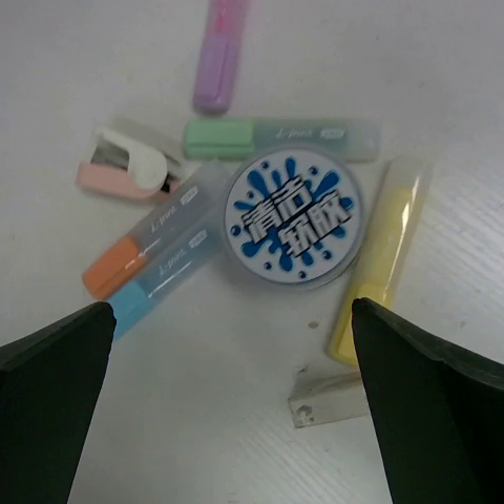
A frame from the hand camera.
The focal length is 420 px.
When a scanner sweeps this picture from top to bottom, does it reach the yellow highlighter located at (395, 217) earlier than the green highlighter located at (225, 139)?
no

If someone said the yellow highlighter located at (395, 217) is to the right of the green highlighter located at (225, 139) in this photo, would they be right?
yes

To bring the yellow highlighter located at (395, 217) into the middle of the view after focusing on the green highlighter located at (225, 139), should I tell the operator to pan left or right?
right

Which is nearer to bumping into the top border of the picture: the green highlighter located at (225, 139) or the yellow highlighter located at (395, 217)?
the green highlighter

